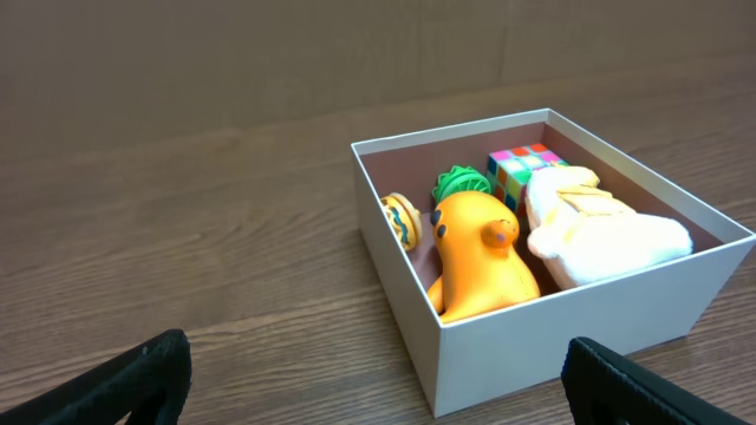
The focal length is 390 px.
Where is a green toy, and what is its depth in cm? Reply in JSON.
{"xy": [463, 178], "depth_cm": 34.1}
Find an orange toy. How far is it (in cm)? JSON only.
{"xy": [487, 281], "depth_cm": 23.3}
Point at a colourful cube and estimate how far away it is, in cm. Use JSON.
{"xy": [513, 163], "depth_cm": 34.4}
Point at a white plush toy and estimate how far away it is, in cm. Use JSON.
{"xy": [597, 241], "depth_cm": 24.0}
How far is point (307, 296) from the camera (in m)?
0.311
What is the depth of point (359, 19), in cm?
52.9
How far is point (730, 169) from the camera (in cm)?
41.7
